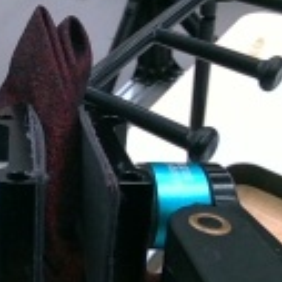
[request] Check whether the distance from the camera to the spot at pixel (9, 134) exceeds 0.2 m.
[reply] No.
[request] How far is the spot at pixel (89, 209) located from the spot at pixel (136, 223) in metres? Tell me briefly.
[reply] Estimated: 0.015 m.
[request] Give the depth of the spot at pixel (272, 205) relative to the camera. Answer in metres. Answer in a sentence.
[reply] The camera is 0.368 m from the spot at pixel (272, 205).
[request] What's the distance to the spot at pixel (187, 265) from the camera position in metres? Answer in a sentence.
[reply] Its depth is about 0.068 m.
